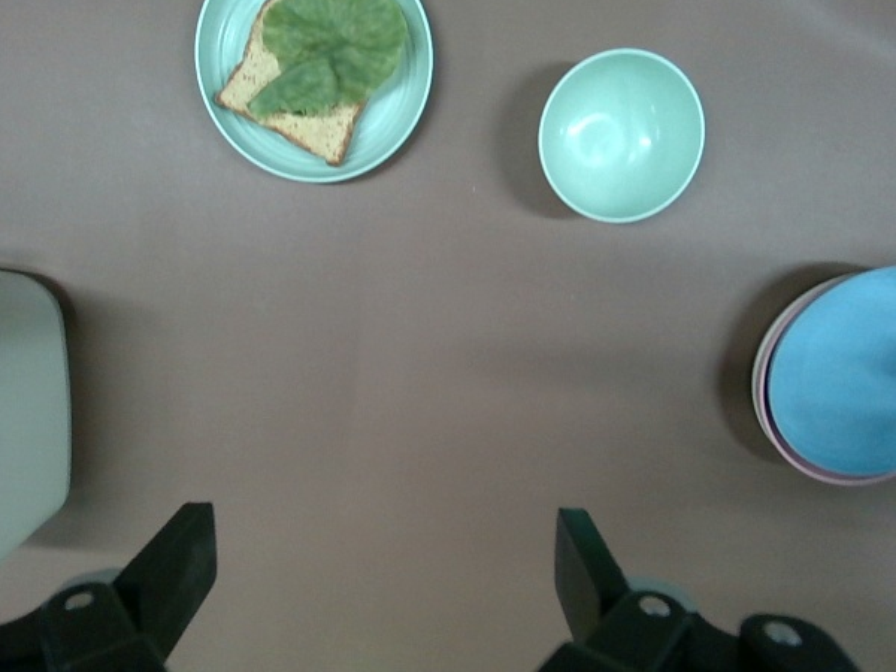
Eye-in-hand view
Input: From where this photo was taken, how far away is the toaster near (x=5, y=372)? Reply in plain English.
Output: Depth: 455 mm.
Input: Could you work out how far sideways the hand needs to shift to line up with the toaster? Reply in plain English.
Output: Approximately 321 mm left.
